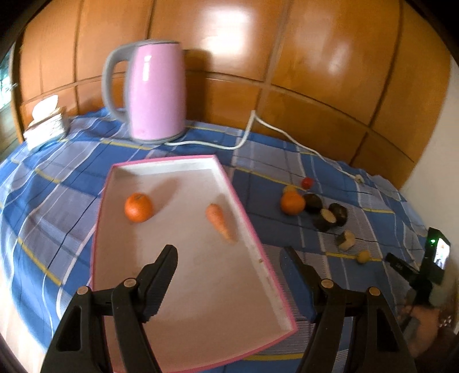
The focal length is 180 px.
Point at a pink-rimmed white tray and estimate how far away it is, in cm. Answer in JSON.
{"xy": [241, 213], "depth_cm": 22.9}
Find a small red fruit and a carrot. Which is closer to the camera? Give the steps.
Small red fruit: at (307, 182), depth ≈ 35.4 cm
Carrot: at (220, 221), depth ≈ 22.9 cm
Depths: 22.9 < 35.4
Answer: carrot
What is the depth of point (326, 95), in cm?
39.9
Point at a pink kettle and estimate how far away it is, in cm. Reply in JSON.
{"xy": [156, 89], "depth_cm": 28.8}
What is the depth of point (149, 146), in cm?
35.5
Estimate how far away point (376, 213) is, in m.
0.352
